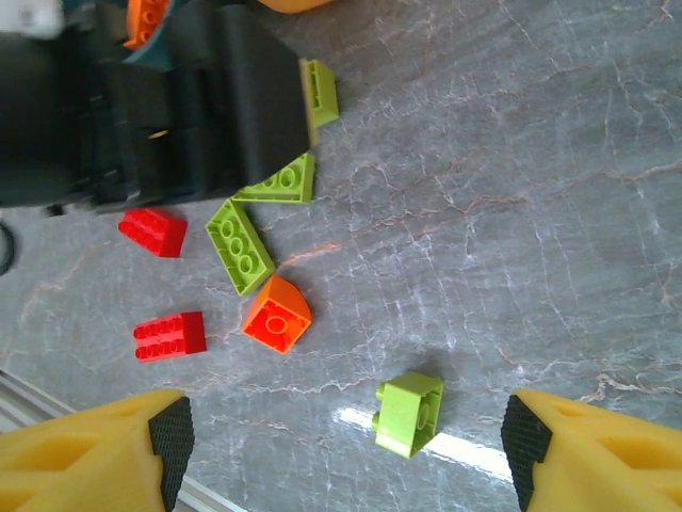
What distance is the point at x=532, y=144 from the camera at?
20 centimeters or so.
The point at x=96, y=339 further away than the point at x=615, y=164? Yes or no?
yes
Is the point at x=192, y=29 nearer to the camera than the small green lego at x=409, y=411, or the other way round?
That's the point at x=192, y=29.
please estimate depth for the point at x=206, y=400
The point at x=206, y=400 sits about 32 centimeters away.
